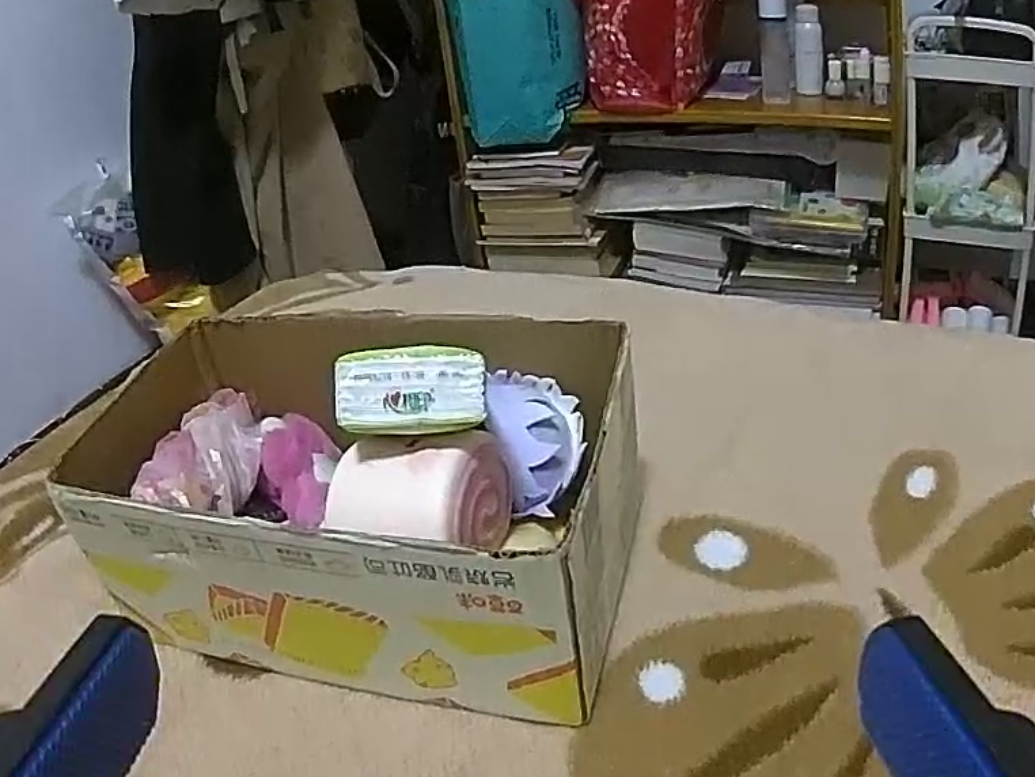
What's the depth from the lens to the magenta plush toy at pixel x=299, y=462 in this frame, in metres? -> 0.412 metres
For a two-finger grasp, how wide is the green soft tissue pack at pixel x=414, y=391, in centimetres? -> 3.2 centimetres
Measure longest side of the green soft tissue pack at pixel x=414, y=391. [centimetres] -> 5.4 centimetres
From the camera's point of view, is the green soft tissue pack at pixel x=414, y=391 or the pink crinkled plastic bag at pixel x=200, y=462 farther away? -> The pink crinkled plastic bag
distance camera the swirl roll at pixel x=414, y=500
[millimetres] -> 293 millimetres
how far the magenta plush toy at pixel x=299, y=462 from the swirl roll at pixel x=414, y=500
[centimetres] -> 13.9 centimetres
